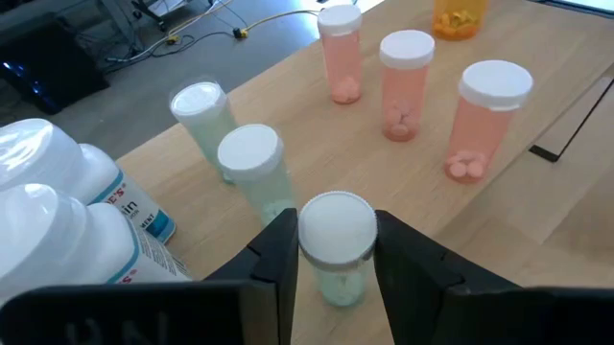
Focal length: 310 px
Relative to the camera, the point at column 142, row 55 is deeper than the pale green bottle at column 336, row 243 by 235.2 centimetres.
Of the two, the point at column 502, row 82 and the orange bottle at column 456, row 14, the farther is the orange bottle at column 456, row 14.
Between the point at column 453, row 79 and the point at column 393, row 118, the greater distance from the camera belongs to the point at column 453, row 79.
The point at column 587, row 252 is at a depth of 27.4 centimetres.
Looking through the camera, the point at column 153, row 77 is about 222.1 centimetres away.
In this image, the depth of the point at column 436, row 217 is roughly 16.1 centimetres.
